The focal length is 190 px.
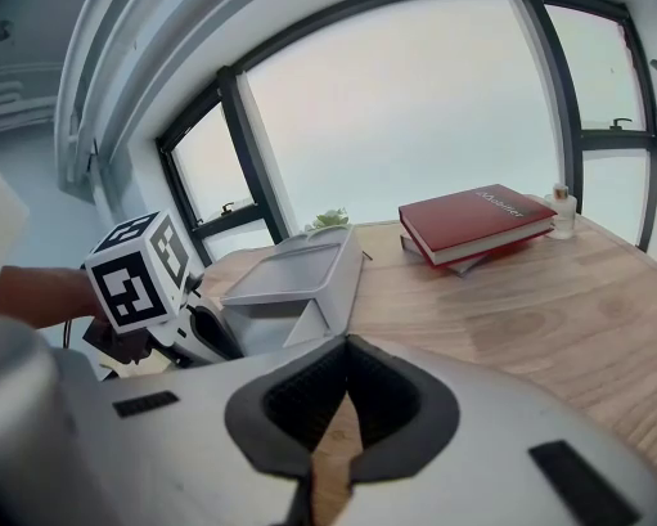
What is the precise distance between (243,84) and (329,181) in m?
0.76

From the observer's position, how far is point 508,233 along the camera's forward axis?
0.21 metres

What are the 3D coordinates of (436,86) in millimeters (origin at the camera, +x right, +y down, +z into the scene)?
(444, -745, 553)

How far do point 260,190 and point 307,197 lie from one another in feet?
0.88

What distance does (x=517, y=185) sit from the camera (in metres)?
0.62

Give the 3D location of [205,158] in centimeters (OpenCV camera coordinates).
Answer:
(-86.3, -68.7, 112.0)

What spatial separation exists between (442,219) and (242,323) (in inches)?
15.21

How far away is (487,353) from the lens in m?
0.15

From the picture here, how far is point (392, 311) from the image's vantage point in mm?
268

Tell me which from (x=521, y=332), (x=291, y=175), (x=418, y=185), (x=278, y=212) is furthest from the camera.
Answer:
(x=278, y=212)

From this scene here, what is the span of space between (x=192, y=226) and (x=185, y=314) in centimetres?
161.6

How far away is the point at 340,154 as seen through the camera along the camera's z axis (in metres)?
0.86

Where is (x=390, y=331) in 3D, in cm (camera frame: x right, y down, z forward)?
(7.8, 8.9, 23.8)

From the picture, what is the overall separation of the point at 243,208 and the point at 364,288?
1092mm

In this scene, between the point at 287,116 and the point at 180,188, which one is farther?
the point at 180,188

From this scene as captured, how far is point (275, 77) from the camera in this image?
746mm

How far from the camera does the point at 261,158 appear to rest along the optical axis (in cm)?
98.4

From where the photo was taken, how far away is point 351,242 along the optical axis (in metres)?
0.37

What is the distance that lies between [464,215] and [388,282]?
0.17 metres

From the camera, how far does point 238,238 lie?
4.423 feet

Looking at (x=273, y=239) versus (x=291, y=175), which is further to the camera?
(x=273, y=239)

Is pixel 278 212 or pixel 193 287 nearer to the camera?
pixel 193 287

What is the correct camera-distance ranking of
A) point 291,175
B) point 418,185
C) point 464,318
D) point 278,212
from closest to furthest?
1. point 464,318
2. point 418,185
3. point 291,175
4. point 278,212
